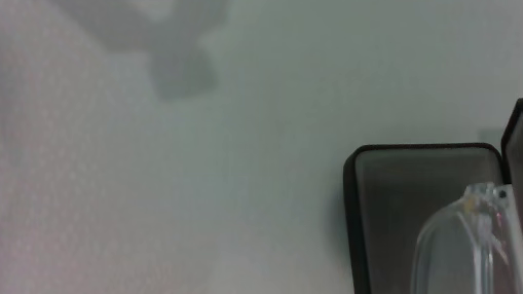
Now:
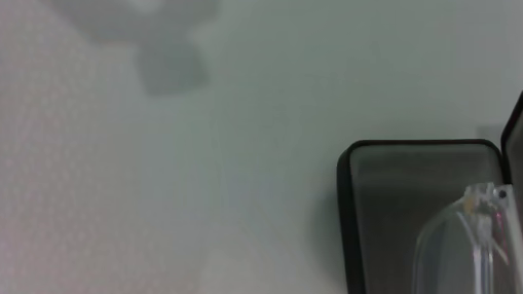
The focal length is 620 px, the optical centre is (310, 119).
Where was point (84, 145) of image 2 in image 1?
[100, 146]
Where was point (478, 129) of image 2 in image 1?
[479, 132]
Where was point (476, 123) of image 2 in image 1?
[474, 124]
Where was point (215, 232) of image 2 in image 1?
[222, 229]
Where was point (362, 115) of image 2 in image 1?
[363, 117]
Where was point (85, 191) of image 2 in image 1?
[101, 190]
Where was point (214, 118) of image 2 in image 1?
[221, 120]
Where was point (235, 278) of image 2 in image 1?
[241, 271]
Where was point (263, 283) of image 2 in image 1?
[267, 276]
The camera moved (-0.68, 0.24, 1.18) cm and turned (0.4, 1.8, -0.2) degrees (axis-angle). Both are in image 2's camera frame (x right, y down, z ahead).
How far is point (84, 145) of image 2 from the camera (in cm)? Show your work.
In image 1: (100, 146)
Lens distortion: small
Corrected for the turn = (100, 146) rotated by (-0.4, -1.8, 0.2) degrees = (78, 150)
Disparity in x = 78 - 84 = -6 px, too small to triangulate
Estimated depth: about 22.9 cm
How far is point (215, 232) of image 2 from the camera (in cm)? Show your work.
In image 1: (222, 229)
Lens distortion: small
Corrected for the turn = (222, 229) rotated by (-0.4, -1.8, 0.2) degrees = (202, 234)
Disparity in x = 202 - 215 = -13 px
Pixels from centre = 202 - 310 = -108 px
Depth = (focal length * move right - pixels from centre * move ahead) / disparity = (620 * (-0.68) - (-108) * 1.18) / (-13) = (-421.6 - (-127.44)) / (-13) = -294.16 / (-13) = 22.6 cm
